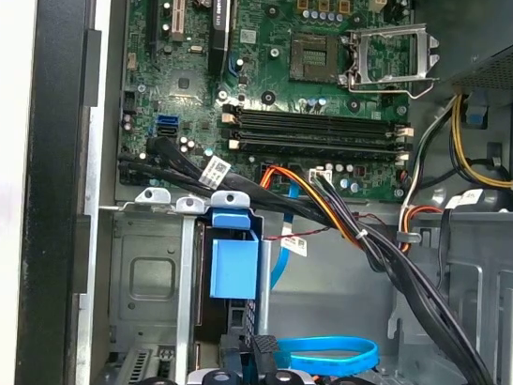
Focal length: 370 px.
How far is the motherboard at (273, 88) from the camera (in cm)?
30.9
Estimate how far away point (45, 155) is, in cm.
14.4
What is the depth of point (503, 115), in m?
0.342
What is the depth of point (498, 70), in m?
0.266
